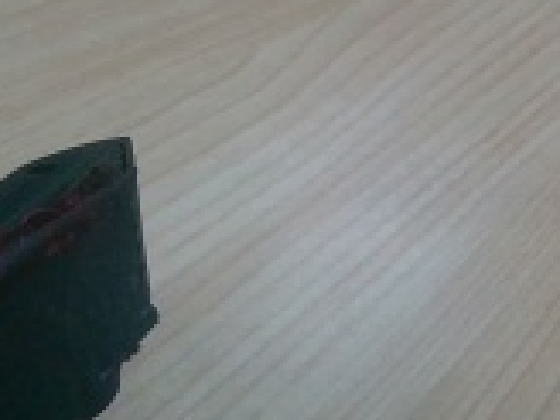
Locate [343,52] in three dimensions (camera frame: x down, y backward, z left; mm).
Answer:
(-46, -214, -19)

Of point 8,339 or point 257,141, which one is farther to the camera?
point 257,141

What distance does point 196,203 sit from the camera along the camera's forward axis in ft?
0.586

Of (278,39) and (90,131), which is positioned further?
(278,39)

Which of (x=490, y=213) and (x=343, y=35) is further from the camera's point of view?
(x=343, y=35)

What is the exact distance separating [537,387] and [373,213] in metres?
0.055

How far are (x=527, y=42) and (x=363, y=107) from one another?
0.061m

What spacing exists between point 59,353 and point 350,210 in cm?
10.7

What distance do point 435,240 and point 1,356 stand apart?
0.382ft

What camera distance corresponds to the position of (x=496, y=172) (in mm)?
182

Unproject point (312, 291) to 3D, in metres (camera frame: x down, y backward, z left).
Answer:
(0.017, -0.162, -0.008)

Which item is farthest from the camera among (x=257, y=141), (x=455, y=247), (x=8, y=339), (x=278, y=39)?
(x=278, y=39)

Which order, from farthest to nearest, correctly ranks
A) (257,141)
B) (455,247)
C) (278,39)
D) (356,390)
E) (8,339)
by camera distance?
(278,39) → (257,141) → (455,247) → (356,390) → (8,339)

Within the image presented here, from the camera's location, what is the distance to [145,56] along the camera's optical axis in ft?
0.702

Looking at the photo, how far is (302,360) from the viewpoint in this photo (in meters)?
0.152

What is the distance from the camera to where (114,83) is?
0.206 meters

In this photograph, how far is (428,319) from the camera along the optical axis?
156 mm

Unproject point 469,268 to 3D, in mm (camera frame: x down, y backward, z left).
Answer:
(13, -164, -43)

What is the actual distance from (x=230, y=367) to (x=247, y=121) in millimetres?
70

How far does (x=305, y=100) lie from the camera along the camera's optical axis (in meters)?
0.201

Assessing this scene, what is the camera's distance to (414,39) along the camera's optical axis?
21.8 centimetres

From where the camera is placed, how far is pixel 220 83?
0.675 ft
